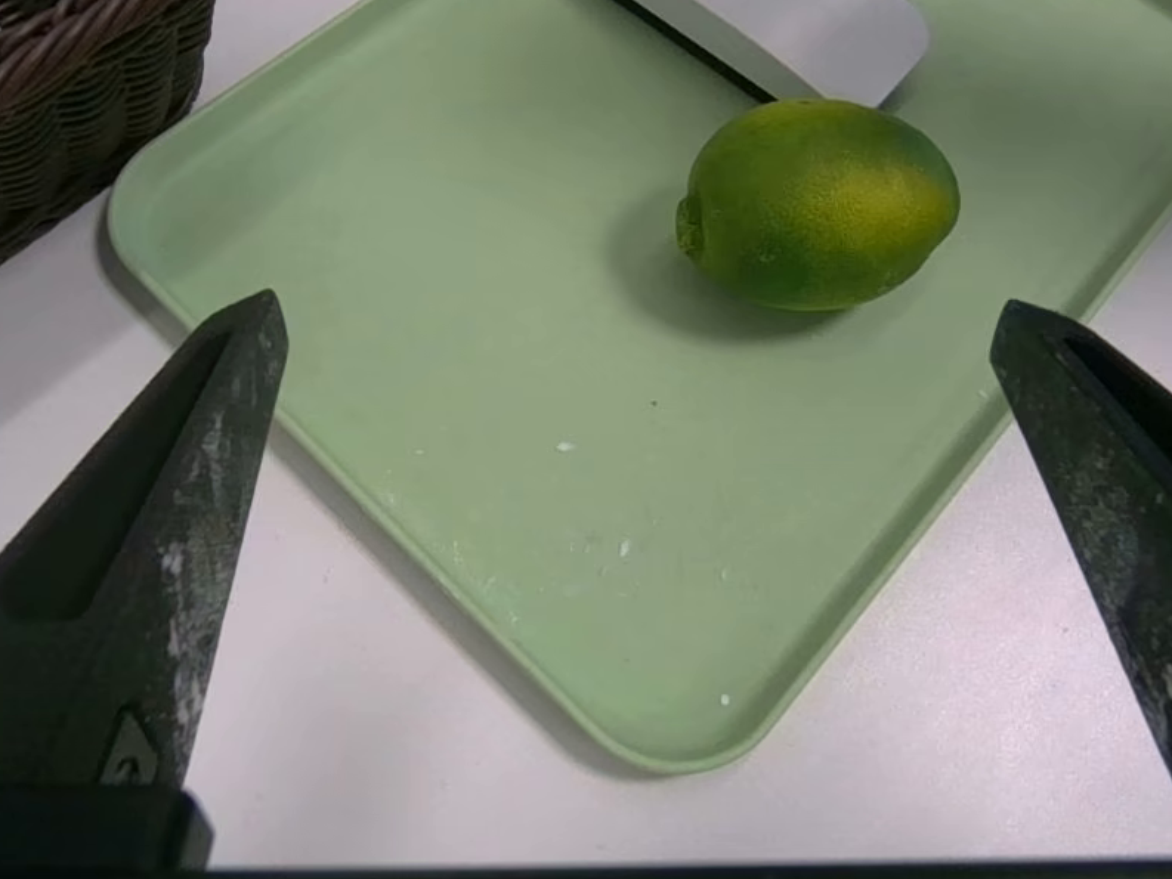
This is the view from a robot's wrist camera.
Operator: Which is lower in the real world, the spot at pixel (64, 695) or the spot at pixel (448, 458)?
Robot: The spot at pixel (448, 458).
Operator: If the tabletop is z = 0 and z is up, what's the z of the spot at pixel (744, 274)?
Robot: 3.7 centimetres.
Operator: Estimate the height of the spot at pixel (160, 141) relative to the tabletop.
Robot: 1.5 centimetres.
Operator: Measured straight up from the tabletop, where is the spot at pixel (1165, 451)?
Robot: 19.9 centimetres.
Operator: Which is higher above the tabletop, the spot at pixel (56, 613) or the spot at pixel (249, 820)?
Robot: The spot at pixel (56, 613).
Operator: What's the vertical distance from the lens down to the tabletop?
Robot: 28.2 centimetres.
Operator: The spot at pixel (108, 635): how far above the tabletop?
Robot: 20.6 centimetres.
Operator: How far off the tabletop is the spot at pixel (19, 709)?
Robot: 21.0 centimetres.
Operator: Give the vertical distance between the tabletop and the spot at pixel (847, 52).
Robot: 3.0 centimetres.
